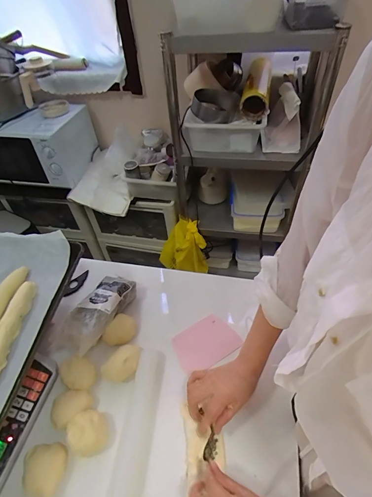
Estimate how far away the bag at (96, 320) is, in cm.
59.2
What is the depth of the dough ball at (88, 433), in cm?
47.1
